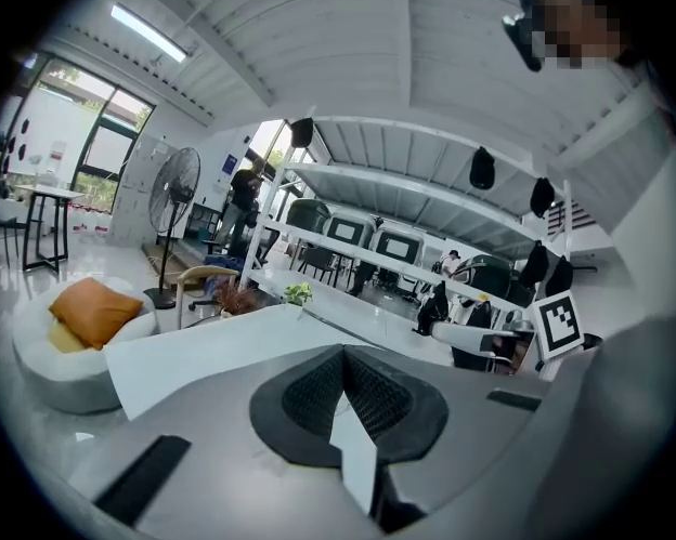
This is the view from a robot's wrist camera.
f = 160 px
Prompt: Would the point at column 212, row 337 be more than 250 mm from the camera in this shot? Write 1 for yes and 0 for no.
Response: 1

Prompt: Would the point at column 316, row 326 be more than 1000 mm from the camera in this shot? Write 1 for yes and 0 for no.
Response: 0

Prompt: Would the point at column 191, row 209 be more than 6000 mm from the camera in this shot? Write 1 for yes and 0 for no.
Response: 0

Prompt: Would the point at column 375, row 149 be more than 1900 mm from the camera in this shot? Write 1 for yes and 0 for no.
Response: 0

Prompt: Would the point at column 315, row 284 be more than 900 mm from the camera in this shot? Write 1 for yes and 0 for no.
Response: 1

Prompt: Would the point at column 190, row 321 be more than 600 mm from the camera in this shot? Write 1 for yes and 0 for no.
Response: 1

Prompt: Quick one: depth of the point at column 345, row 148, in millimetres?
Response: 1223

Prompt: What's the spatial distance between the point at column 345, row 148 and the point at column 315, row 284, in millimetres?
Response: 1218

